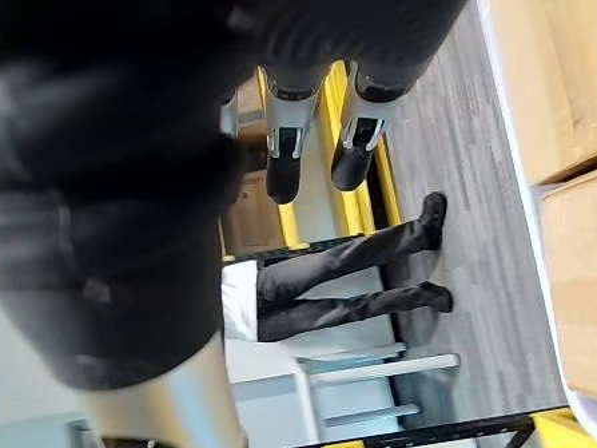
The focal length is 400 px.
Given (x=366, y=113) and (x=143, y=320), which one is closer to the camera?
(x=143, y=320)

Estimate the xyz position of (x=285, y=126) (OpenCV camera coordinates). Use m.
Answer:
(-0.006, -0.037, 0.157)

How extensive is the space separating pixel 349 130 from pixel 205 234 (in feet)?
0.36

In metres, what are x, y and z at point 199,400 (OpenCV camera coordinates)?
(-0.022, 0.040, 0.086)

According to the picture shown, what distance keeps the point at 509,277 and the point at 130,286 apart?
1.40 meters

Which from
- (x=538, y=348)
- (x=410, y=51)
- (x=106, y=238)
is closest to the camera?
(x=106, y=238)

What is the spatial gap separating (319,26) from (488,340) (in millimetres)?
1596

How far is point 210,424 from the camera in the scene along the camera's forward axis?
9.3cm

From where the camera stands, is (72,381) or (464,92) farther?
(464,92)

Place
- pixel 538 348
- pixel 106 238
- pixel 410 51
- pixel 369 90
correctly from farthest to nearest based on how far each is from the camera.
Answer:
pixel 538 348 > pixel 369 90 > pixel 410 51 > pixel 106 238

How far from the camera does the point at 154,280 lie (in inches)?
2.61

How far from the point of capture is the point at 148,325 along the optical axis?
0.07 meters

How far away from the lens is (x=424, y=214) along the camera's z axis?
165.1 centimetres

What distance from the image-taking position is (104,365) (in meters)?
0.07

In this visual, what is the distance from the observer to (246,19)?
5.3 centimetres

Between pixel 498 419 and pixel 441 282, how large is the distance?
855 millimetres

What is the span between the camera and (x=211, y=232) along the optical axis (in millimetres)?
72

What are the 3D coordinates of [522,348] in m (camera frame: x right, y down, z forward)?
(0.672, 0.378, 1.261)

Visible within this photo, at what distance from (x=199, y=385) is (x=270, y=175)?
0.12 m

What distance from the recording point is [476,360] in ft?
5.12

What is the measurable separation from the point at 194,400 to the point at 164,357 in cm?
1.6

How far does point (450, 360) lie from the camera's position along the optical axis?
5.589 ft

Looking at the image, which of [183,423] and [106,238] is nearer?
[106,238]
